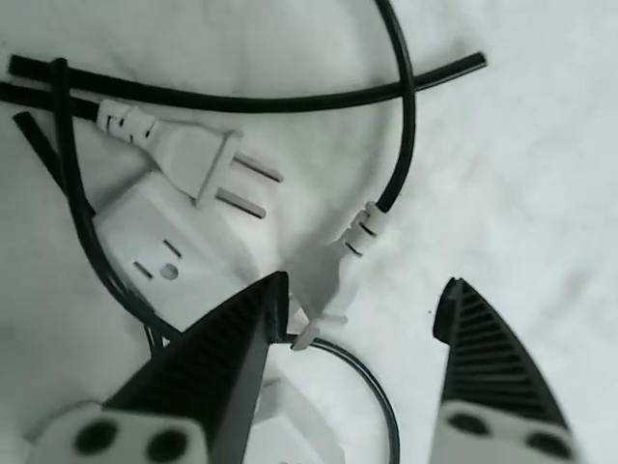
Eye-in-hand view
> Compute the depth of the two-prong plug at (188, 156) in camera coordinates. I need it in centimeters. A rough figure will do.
12
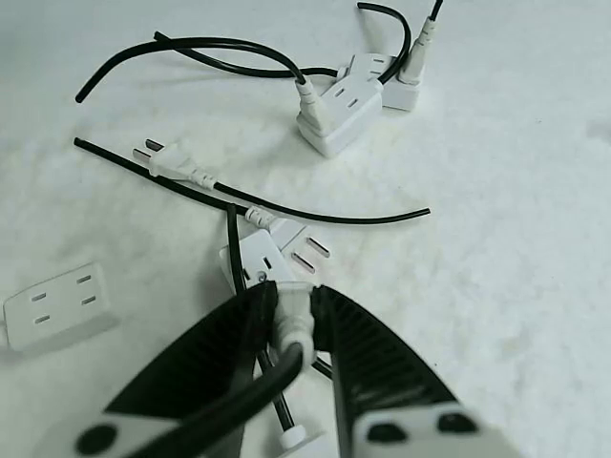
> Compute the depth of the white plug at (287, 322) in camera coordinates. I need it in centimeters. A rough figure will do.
12
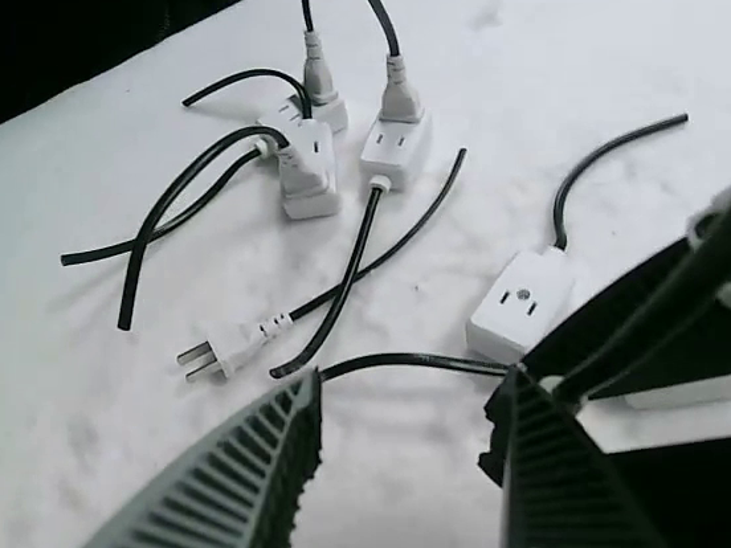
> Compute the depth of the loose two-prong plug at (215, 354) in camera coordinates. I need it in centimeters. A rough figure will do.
28
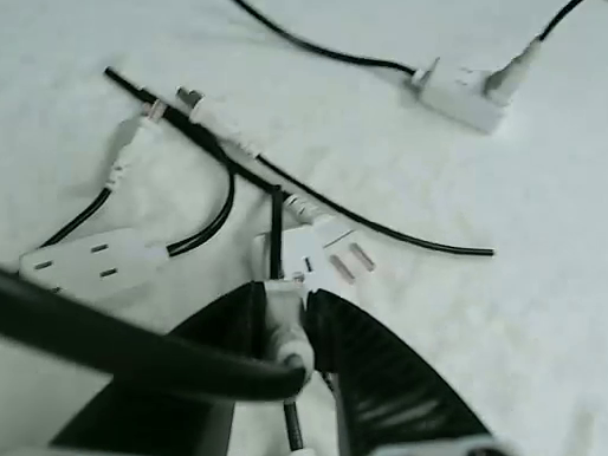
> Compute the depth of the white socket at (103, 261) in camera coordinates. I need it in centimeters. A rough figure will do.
24
